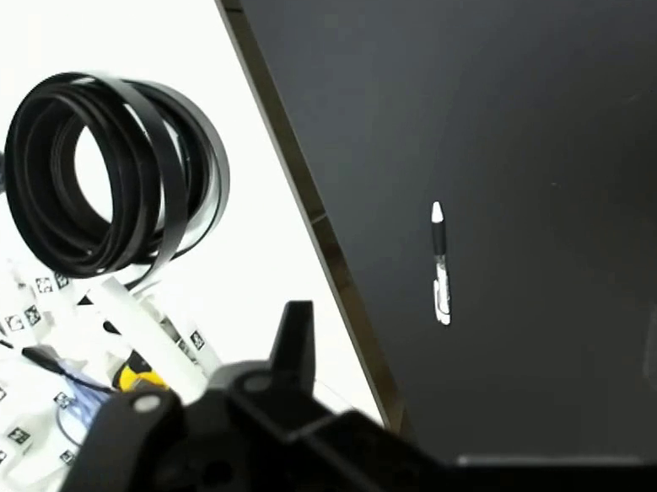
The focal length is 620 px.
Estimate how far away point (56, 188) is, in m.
0.665
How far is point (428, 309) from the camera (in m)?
0.648
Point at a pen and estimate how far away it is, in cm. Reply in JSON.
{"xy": [442, 289], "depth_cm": 63.8}
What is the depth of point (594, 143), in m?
0.571
